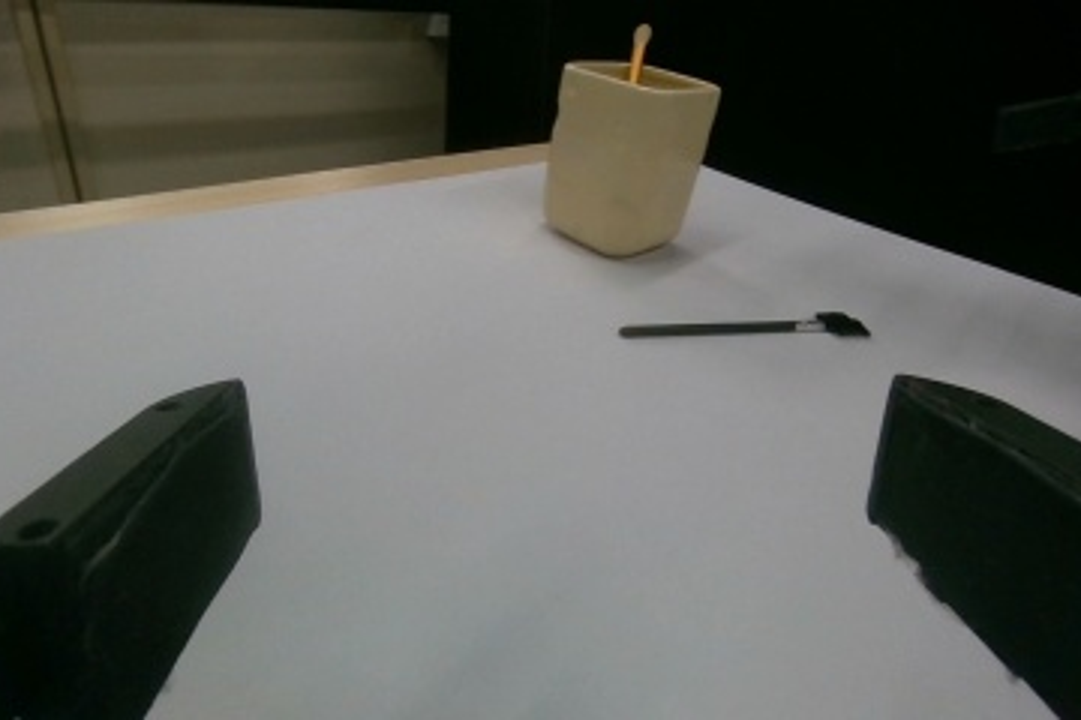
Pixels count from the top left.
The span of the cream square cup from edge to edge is 99 mm.
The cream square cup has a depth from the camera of 388 mm.
